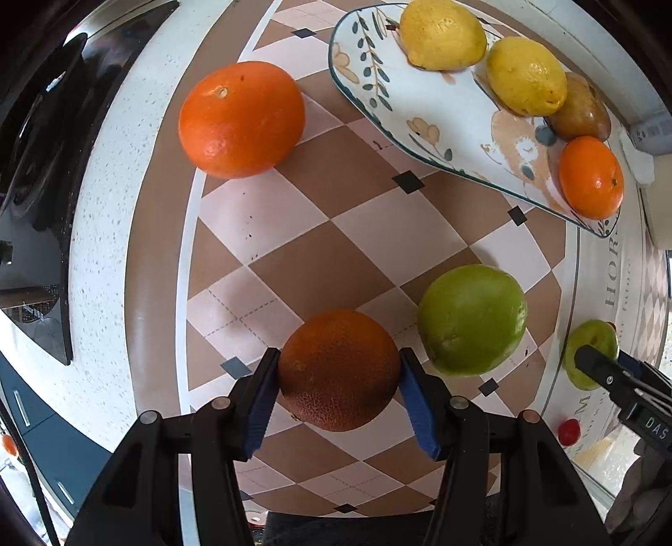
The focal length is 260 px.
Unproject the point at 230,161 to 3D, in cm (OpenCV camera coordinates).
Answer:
(-4.7, -5.5, 9.7)

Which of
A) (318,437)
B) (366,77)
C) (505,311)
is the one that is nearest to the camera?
(505,311)

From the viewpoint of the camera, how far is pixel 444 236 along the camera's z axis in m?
0.138

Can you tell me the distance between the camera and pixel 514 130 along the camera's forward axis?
128 millimetres

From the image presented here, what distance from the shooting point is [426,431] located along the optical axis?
0.222 feet

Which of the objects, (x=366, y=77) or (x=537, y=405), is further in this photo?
(x=537, y=405)

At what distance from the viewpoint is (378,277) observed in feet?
0.450

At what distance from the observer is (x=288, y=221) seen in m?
0.132

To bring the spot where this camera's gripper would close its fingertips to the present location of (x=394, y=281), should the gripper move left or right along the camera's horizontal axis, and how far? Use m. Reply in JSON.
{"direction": "right", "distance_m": 0.031}

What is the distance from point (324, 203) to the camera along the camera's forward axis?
0.133 meters

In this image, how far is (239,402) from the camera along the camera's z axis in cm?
7.3

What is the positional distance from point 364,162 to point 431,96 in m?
0.069

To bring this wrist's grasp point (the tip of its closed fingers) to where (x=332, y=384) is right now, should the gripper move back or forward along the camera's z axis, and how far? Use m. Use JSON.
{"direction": "back", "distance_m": 0.042}

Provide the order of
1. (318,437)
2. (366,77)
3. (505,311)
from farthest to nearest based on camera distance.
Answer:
1. (318,437)
2. (366,77)
3. (505,311)

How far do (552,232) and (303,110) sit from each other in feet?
0.625

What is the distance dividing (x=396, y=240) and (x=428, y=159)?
0.157 feet

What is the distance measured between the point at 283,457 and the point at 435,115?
0.241 m

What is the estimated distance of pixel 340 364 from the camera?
0.089 m

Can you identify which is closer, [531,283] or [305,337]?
[305,337]

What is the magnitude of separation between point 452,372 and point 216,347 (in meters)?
0.127

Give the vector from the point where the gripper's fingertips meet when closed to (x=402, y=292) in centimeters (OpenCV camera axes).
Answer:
(3.6, -3.1, 0.8)

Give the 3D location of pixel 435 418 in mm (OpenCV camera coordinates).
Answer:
(29, 40, 66)

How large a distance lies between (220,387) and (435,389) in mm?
123

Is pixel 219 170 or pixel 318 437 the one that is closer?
pixel 219 170

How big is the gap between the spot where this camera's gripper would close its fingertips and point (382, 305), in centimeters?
3.5

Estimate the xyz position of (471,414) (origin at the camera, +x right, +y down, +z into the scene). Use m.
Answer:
(0.041, 0.040, 0.064)

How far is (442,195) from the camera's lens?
136mm
